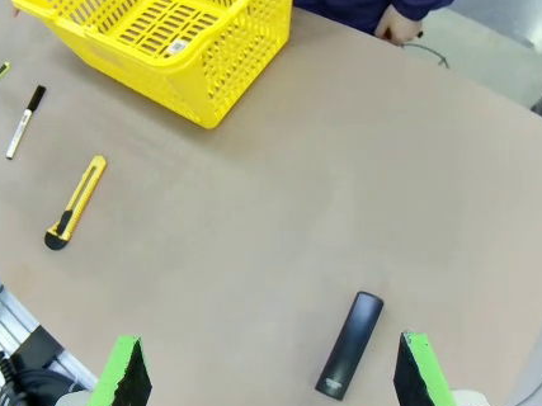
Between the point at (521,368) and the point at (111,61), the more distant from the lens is the point at (111,61).
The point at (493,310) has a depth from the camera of 0.476 metres.
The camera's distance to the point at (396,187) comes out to 0.548 metres.
